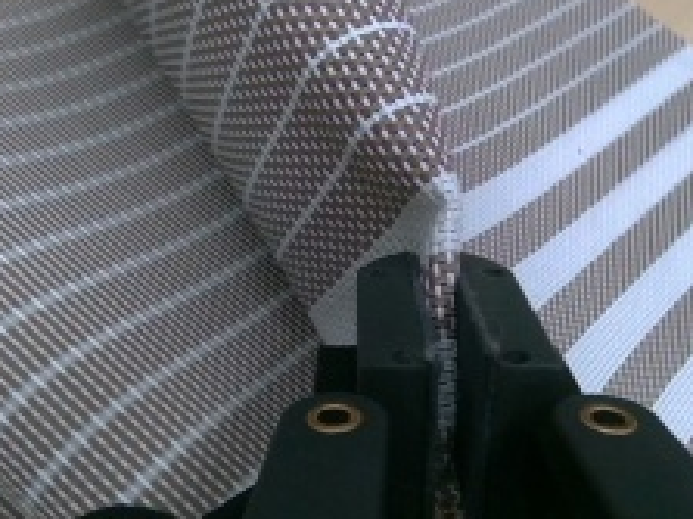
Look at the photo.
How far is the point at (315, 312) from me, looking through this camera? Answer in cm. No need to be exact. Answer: About 15 cm
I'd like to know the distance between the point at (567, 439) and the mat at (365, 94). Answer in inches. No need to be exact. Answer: About 3 in
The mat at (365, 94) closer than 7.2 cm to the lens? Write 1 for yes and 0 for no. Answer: 0
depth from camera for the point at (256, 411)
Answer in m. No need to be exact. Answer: About 0.14 m
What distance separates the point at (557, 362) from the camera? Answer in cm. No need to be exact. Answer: About 8 cm
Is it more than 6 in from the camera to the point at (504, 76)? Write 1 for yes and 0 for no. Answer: 1
